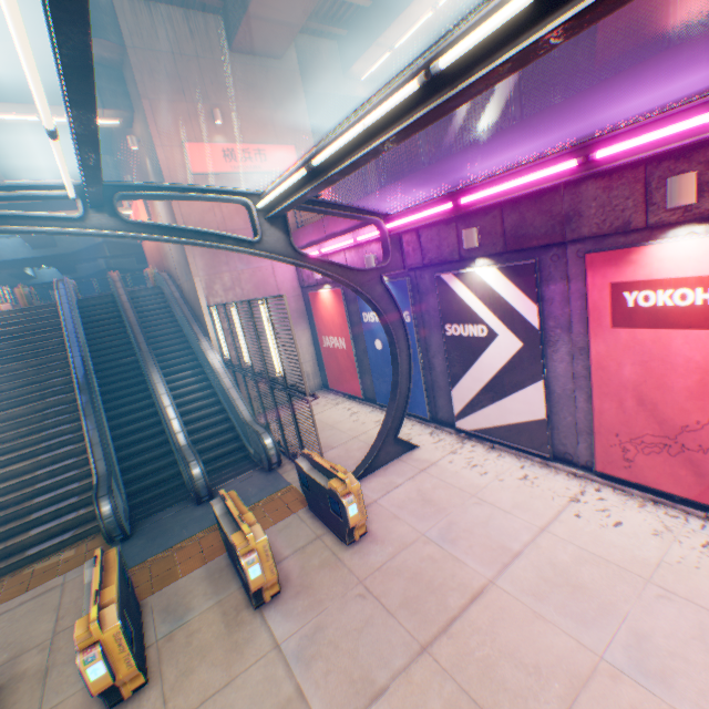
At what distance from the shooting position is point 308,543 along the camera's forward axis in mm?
7133

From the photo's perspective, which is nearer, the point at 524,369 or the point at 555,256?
the point at 555,256

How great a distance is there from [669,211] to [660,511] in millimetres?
5025

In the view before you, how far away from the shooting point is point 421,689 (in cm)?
434

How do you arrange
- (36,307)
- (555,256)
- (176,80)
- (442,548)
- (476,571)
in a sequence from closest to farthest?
(476,571) → (442,548) → (555,256) → (176,80) → (36,307)

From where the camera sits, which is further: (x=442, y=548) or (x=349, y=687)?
(x=442, y=548)

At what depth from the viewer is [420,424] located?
11.3 meters

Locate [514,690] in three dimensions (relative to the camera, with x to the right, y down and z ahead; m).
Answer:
(1.87, 3.93, 4.15)

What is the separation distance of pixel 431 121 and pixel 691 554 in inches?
280

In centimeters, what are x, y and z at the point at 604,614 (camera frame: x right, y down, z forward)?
(336, 350, 477)

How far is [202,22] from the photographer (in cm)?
1284

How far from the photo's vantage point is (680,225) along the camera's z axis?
523 cm

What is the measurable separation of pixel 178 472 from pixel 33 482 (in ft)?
11.5

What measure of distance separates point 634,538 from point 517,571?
6.64 feet

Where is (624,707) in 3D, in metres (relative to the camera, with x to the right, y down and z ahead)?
(2.91, 3.80, 3.82)

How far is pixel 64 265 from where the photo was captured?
5075 cm

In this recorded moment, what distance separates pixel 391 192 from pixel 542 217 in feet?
14.3

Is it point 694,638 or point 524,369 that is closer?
point 694,638

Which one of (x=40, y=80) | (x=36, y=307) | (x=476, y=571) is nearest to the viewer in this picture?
(x=40, y=80)

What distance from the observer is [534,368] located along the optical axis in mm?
7613

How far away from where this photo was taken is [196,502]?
935 centimetres

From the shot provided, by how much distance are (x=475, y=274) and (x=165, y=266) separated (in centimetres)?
1604

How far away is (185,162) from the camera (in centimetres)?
1290
